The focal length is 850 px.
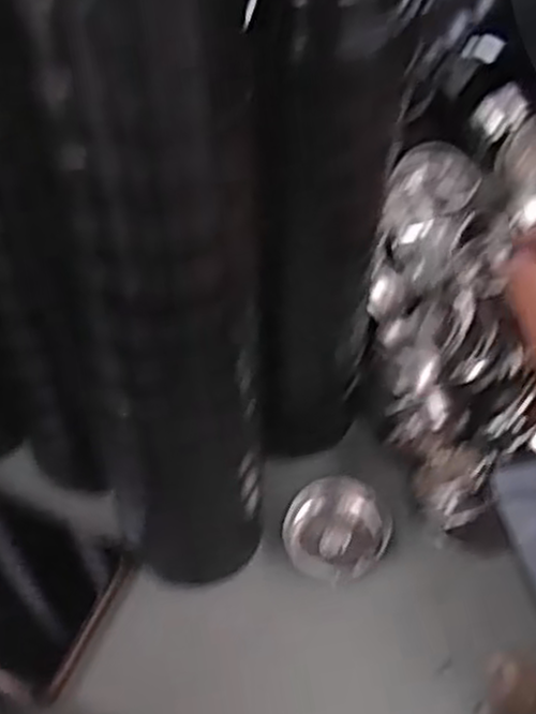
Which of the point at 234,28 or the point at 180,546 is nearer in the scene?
the point at 234,28

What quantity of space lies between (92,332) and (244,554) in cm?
15.5

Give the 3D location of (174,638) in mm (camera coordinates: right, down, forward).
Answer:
(-40, 122, 360)

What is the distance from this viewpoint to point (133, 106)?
0.692 feet

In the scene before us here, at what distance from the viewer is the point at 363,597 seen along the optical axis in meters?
0.372

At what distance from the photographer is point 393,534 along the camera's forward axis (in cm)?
38.6

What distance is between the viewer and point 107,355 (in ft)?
0.887

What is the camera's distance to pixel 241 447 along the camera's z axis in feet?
1.080

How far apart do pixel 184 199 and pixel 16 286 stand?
0.105m

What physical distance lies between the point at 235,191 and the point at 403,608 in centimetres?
21.1

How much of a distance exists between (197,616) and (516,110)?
13.53 inches

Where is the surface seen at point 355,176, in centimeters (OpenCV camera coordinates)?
(2.9, -6.1, 29.9)

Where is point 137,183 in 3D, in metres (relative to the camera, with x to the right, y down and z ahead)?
(-0.034, -0.045, 0.225)

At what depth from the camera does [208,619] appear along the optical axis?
36.6 centimetres

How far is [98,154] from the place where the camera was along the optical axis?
0.216 meters

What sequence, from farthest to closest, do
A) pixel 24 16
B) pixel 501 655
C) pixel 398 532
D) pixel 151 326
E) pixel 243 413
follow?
1. pixel 398 532
2. pixel 501 655
3. pixel 243 413
4. pixel 151 326
5. pixel 24 16

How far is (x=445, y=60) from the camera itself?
536 mm

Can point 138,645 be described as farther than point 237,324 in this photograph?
Yes

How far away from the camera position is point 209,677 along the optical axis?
1.158 feet

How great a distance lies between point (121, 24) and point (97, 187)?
0.135 ft

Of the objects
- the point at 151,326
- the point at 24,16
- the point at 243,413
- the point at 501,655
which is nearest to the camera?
the point at 24,16

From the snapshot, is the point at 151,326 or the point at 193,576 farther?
the point at 193,576

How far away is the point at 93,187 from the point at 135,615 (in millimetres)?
211
